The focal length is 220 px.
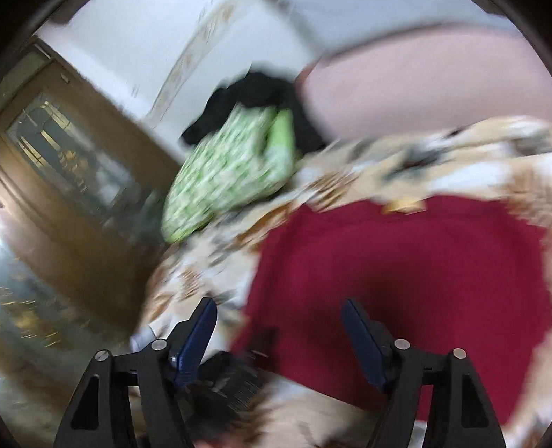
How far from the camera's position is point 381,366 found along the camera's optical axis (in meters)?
0.059

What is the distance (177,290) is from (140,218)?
2.284 ft

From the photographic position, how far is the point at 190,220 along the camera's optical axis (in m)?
0.602

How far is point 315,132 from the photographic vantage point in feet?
1.477

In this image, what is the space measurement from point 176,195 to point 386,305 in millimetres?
605

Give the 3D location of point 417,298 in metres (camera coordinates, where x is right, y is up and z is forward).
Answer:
(0.145, -0.073, 0.176)

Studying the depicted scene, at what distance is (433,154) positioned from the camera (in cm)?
27.8

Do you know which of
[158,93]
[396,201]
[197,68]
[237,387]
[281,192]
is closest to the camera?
[237,387]

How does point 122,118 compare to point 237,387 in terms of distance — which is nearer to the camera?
point 237,387

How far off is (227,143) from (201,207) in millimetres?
186

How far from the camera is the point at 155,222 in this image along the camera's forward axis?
42.45 inches

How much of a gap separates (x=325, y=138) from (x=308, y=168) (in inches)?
3.35

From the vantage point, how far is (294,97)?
18.05 inches

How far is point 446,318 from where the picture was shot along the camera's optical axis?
14.4cm

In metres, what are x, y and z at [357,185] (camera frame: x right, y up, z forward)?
(0.143, 0.070, 0.357)

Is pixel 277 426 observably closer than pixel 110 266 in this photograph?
Yes

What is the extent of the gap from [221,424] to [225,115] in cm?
64.4

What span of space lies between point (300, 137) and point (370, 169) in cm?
19.2

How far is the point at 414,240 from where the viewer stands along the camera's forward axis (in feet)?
0.716

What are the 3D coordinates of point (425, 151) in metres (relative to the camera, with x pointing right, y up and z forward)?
(0.259, 0.134, 0.295)

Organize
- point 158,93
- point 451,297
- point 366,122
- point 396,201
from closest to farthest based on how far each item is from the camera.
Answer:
point 451,297
point 396,201
point 366,122
point 158,93

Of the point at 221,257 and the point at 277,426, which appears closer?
the point at 277,426

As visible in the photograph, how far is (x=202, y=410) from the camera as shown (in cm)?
10.8
